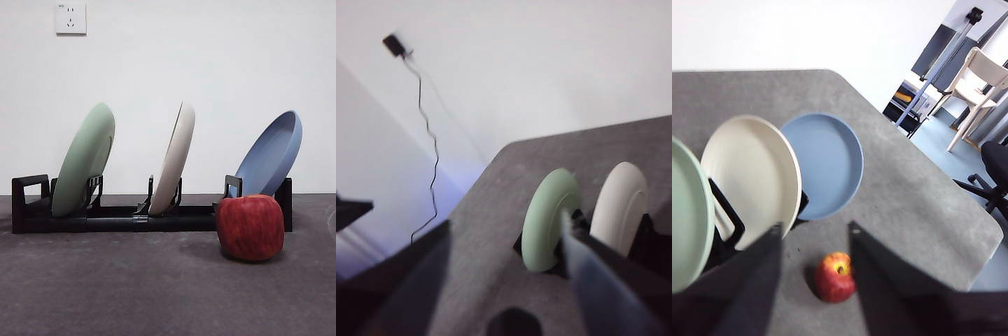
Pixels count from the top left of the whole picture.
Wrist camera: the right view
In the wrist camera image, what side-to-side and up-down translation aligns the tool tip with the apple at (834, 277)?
right by 29 millimetres, then down by 256 millimetres
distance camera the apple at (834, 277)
488 millimetres
